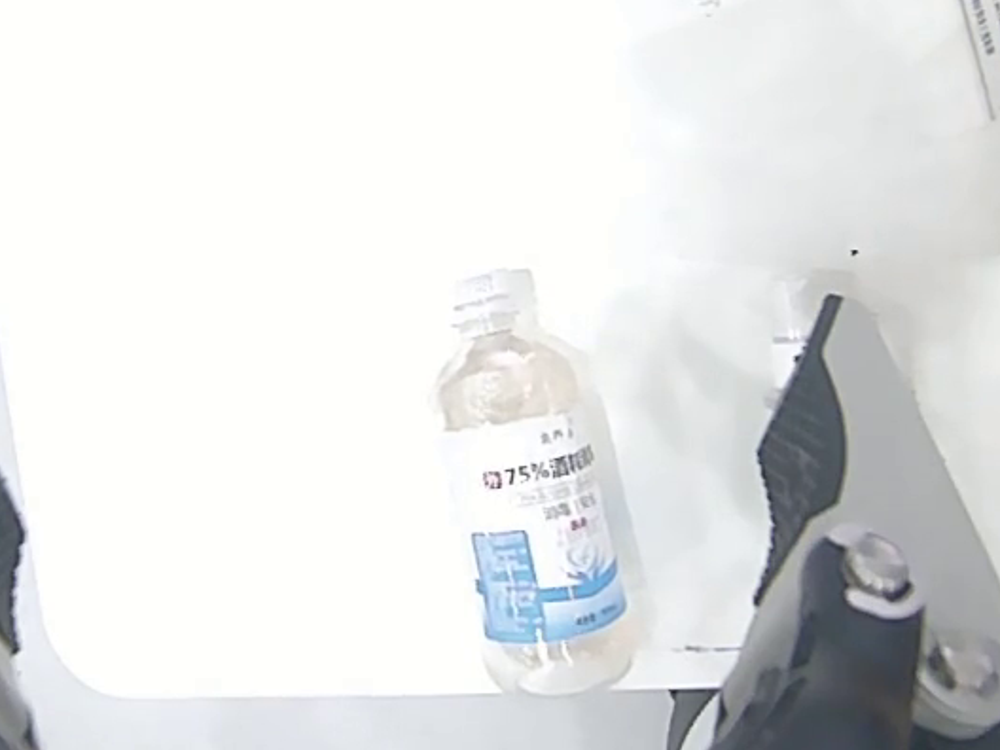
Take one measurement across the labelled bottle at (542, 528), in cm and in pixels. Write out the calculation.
Real span ≈ 17.8 cm
Edges: (485, 271), (578, 691)
Span in pixels = √((578 − 485)² + (691 − 271)²) = 430 px
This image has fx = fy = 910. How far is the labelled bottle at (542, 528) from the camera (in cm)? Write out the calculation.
Depth = focal length × real span / span in pixels = 910 × 17.8 / 430 = 37.7 cm
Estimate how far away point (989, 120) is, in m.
0.371
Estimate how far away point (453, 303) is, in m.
0.400
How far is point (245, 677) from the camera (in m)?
0.478
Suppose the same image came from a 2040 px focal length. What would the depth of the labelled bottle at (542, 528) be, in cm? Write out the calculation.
Depth = focal length × real span / span in pixels = 2040 × 17.8 / 430 = 84.4 cm
